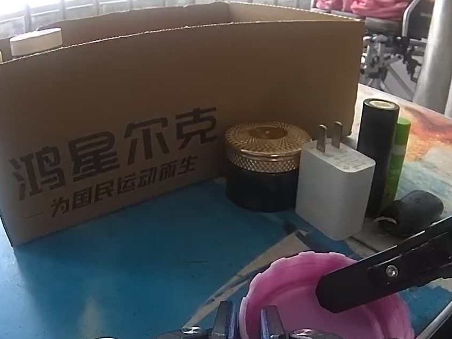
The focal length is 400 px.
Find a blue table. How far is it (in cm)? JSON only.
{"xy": [78, 279], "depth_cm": 19.8}
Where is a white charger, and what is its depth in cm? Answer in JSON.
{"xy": [336, 188], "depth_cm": 21.9}
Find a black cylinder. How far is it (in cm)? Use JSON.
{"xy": [377, 145], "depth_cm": 22.3}
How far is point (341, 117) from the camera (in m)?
0.331
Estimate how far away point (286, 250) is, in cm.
22.7
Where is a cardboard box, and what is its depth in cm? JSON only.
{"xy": [163, 102], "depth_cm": 22.4}
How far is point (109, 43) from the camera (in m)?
0.185
